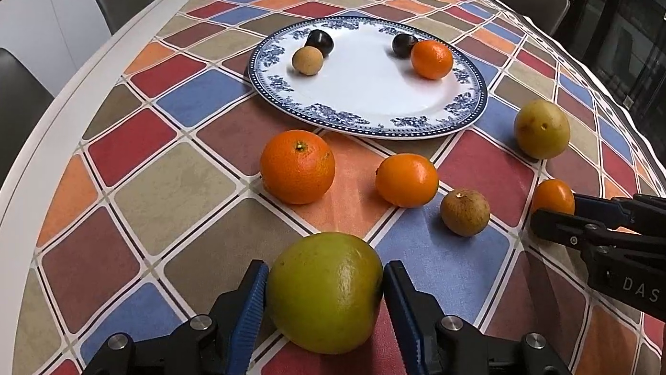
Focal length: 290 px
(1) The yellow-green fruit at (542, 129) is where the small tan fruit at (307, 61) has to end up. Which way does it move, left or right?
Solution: right
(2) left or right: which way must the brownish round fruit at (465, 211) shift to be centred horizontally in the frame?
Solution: left
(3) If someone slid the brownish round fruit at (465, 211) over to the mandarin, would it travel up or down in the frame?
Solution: up
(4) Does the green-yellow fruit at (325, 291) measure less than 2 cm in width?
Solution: no
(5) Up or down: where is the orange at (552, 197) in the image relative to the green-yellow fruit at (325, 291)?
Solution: up
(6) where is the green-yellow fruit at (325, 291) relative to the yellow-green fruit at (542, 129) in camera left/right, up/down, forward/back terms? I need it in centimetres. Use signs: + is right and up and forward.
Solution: (-15.8, -8.0, -7.3)
